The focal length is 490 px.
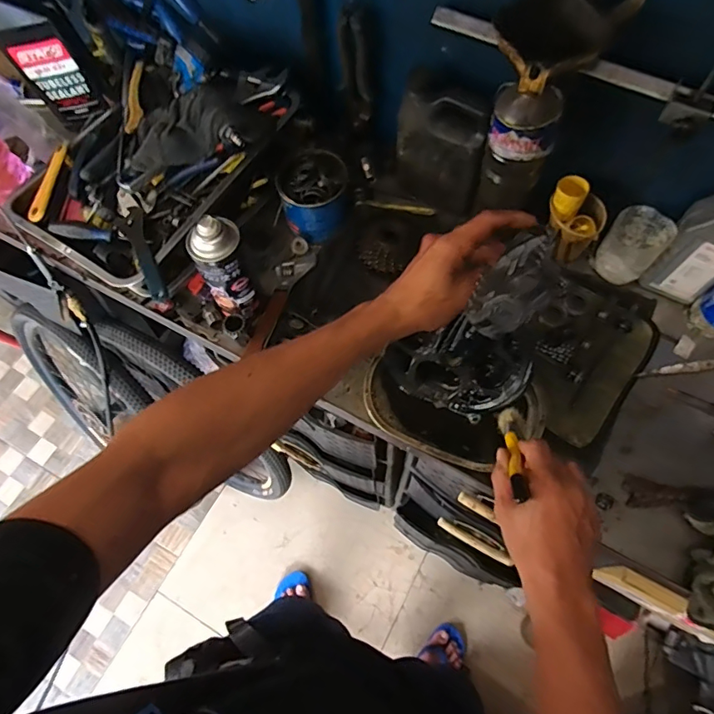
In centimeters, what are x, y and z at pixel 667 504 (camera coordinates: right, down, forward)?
(36.4, 17.3, 57.9)

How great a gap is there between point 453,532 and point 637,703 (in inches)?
30.86

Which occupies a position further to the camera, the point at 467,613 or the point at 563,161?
the point at 467,613

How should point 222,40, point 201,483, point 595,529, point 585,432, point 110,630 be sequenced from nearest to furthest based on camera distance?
point 201,483 < point 595,529 < point 585,432 < point 222,40 < point 110,630

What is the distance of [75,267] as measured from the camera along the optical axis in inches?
30.69

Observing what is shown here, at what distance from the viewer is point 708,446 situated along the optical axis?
0.616 metres

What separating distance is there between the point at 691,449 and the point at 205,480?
588 millimetres

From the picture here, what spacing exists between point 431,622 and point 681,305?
1.018 m

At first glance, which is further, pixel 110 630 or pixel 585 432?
pixel 110 630

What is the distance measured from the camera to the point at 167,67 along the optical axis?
756mm

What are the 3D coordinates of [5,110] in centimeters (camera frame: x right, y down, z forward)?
(-55.2, -38.7, 77.5)

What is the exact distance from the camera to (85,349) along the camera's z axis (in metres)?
1.023

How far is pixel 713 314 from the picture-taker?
62.8 centimetres

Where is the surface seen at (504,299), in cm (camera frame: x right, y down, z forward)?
(10.9, -4.2, 36.3)

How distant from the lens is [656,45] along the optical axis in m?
0.493

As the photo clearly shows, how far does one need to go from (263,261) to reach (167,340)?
1.903 feet

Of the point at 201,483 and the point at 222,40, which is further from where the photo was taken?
the point at 222,40

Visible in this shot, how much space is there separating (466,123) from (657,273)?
1.072ft

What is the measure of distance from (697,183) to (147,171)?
0.700 metres

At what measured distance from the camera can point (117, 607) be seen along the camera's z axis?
4.295 feet

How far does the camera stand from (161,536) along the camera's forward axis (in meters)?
1.359

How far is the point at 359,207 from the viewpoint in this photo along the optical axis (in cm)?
75.7

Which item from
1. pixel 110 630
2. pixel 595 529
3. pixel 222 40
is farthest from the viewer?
pixel 110 630
